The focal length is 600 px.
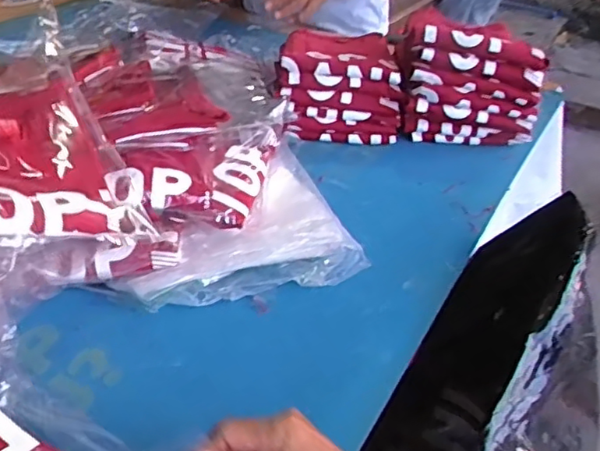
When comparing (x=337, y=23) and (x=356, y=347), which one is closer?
(x=356, y=347)

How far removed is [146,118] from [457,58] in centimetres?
44.5

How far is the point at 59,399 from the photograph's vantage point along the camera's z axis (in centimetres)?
51.1

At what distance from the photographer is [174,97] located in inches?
30.01

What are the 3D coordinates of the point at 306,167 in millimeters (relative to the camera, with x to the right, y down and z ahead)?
(10, -84, 868)

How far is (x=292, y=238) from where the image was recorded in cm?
67.1

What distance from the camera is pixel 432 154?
912 mm

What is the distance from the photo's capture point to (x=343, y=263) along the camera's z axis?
2.192 ft

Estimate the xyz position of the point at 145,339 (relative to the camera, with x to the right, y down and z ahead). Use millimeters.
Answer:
(-152, 112, 586)

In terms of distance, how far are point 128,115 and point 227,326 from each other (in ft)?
0.944

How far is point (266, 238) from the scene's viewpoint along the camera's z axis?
68.4 cm

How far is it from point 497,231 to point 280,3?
71.8cm

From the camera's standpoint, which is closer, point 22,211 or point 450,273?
point 22,211

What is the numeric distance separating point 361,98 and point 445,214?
23.2 cm

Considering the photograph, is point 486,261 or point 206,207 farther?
point 486,261

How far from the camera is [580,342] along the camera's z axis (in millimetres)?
645

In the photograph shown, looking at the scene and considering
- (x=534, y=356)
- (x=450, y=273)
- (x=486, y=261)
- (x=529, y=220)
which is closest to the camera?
(x=534, y=356)

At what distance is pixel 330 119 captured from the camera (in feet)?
3.012

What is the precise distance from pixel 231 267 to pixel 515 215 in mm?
883

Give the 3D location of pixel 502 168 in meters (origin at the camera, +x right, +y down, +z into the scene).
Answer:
(0.300, -0.084, 0.884)

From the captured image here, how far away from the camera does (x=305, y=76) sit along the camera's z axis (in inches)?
34.88

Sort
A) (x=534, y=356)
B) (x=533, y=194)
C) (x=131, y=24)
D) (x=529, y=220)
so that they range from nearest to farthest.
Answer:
(x=534, y=356), (x=529, y=220), (x=131, y=24), (x=533, y=194)

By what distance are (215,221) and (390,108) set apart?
358 millimetres
